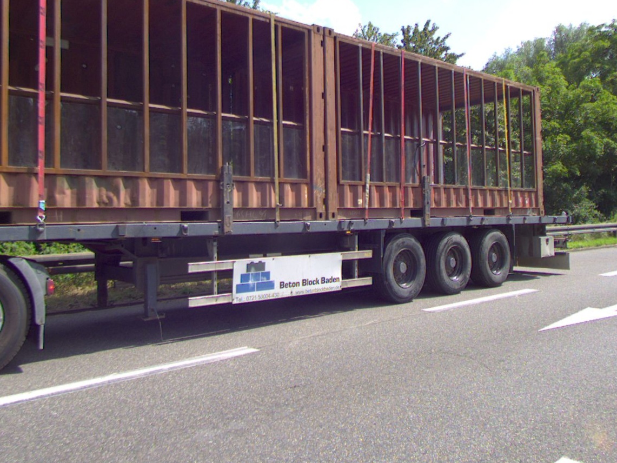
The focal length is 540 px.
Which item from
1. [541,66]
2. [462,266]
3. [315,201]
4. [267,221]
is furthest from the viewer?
[541,66]

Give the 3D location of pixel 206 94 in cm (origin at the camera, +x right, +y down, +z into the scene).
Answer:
(-169, -218, 870)

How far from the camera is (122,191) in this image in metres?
5.46

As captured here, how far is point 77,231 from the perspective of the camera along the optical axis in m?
5.13

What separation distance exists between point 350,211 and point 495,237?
3.71 meters

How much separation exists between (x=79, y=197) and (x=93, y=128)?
2740 mm

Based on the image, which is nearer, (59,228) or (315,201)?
(59,228)

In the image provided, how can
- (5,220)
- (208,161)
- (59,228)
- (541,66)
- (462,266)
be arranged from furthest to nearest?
1. (541,66)
2. (462,266)
3. (208,161)
4. (5,220)
5. (59,228)

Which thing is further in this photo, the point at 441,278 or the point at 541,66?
the point at 541,66

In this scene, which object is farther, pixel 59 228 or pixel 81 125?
pixel 81 125

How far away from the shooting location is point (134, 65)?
7.95 meters

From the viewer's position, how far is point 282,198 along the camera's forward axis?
22.3ft

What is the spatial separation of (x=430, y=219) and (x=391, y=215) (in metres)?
0.85

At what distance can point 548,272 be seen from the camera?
39.9ft

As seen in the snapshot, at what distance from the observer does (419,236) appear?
9.44 meters

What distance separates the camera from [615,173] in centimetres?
3177

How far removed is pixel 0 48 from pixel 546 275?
1058cm

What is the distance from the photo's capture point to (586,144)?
91.3 feet

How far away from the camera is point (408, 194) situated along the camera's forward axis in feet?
27.7

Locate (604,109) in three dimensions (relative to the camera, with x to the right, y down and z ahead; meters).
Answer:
(16.41, -6.57, 30.29)

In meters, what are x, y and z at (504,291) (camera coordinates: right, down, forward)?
(3.33, 0.96, 9.38)

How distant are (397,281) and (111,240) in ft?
14.0

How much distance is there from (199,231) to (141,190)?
788 millimetres
